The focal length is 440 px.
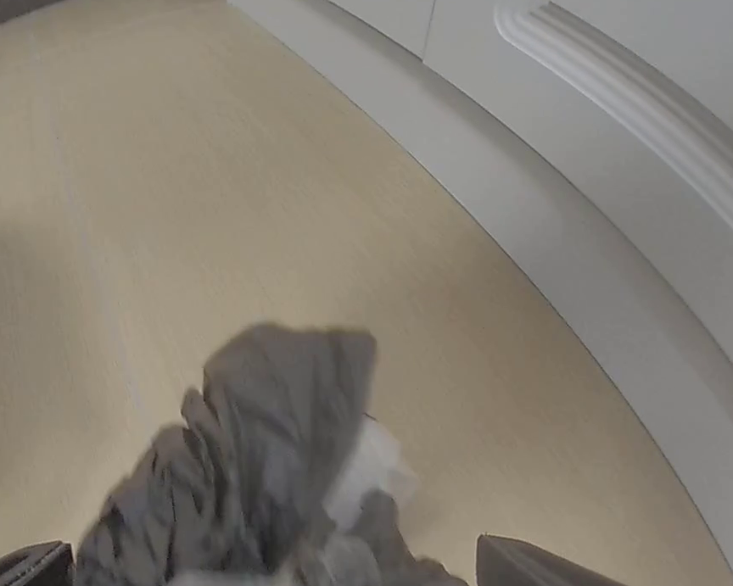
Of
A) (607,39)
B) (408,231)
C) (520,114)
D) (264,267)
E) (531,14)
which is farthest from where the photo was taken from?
(408,231)

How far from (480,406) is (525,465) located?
0.136ft

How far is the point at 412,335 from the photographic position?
269mm

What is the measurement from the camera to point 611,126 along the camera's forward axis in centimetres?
19.4

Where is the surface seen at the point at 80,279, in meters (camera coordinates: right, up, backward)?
(-0.187, 0.012, -0.250)

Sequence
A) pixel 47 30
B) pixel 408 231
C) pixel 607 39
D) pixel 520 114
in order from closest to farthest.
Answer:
pixel 607 39 → pixel 520 114 → pixel 408 231 → pixel 47 30

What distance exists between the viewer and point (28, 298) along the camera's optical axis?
0.771 ft

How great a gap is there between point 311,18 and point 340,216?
8.66 inches

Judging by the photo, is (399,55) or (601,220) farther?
(399,55)

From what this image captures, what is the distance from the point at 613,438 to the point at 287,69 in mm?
431

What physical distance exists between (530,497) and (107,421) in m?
0.236

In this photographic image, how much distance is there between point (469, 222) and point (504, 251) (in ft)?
0.110

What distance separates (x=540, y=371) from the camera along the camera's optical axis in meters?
0.270

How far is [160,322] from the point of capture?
0.243 meters

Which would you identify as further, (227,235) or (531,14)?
(227,235)

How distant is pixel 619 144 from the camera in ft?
0.636

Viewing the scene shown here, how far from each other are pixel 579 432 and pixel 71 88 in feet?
1.787

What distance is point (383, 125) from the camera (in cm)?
37.9

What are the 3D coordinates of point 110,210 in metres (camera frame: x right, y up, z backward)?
(-0.187, 0.065, -0.287)

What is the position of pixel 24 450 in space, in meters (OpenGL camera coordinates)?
(-0.185, -0.086, -0.183)

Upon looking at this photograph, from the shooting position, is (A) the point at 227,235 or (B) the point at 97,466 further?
(A) the point at 227,235

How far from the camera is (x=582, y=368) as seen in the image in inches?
10.86

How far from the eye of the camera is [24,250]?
0.837 feet
